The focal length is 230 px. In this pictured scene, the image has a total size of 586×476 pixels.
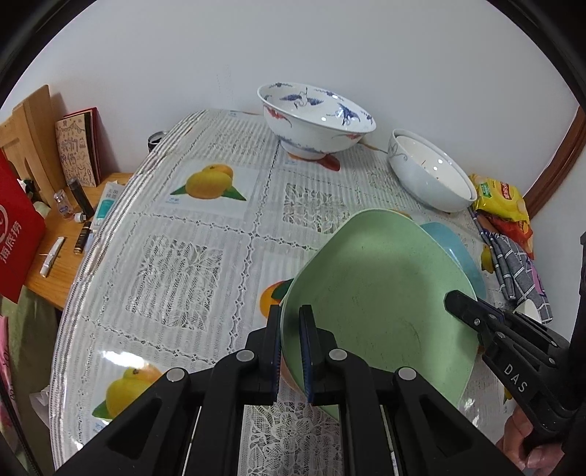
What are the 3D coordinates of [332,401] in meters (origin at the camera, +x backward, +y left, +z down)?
(-0.066, -0.015, 0.051)

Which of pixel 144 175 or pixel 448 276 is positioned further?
pixel 144 175

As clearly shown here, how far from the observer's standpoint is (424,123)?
1.154ft

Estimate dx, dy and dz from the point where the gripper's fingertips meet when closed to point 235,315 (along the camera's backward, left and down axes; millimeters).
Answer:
(-44, 44, 14)

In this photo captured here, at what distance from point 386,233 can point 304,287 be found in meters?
0.079

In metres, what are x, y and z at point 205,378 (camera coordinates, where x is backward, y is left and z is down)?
(-0.069, 0.030, 0.045)

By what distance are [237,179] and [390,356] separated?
24.3 centimetres

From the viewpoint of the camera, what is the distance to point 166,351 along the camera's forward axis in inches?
5.69

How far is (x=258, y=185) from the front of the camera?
0.259 meters

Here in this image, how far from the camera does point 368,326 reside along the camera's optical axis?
0.144 metres

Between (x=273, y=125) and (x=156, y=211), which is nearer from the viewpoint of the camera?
(x=156, y=211)

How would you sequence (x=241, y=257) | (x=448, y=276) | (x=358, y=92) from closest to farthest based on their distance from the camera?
(x=448, y=276) < (x=241, y=257) < (x=358, y=92)

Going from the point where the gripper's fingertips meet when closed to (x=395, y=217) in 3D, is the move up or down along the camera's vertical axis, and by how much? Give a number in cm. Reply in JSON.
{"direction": "up", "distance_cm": 6.3}

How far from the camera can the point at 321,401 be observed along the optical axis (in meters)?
0.066

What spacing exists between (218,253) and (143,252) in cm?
7.5

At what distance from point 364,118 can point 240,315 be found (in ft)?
1.096

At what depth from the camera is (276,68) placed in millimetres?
299

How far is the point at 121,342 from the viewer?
136mm

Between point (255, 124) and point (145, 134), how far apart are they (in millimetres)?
282

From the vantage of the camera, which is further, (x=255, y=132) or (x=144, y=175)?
(x=255, y=132)

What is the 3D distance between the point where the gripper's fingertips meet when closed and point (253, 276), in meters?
0.074

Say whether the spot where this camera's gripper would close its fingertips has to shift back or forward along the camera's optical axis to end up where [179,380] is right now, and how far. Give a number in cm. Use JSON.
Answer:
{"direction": "back", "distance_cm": 6.9}

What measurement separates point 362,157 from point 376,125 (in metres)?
0.100

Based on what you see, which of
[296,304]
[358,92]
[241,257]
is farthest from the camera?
[358,92]

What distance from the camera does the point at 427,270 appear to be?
155mm

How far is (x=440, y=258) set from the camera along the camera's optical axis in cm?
15.0

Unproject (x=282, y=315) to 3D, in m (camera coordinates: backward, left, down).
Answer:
(-0.112, 0.003, 0.031)
